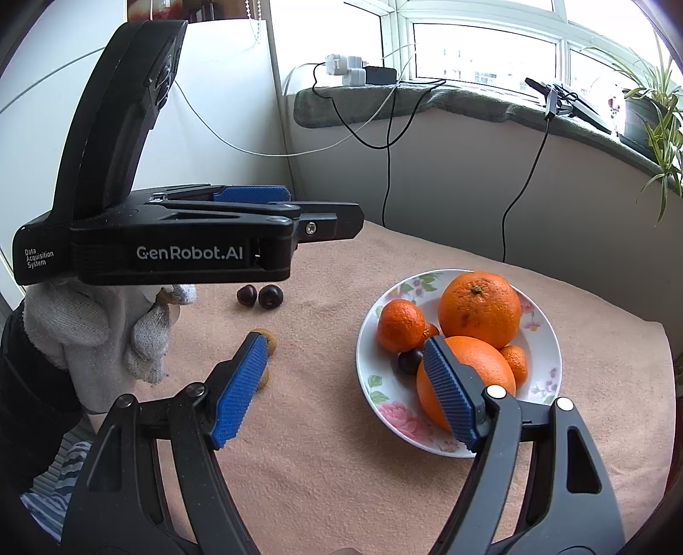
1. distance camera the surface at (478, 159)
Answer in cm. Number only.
35.3
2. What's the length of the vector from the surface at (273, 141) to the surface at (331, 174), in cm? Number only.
15.8
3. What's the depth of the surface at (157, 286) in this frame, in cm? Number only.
10.7
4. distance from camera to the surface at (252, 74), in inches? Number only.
16.1
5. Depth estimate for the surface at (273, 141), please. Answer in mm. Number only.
535
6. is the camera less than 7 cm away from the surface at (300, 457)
nope
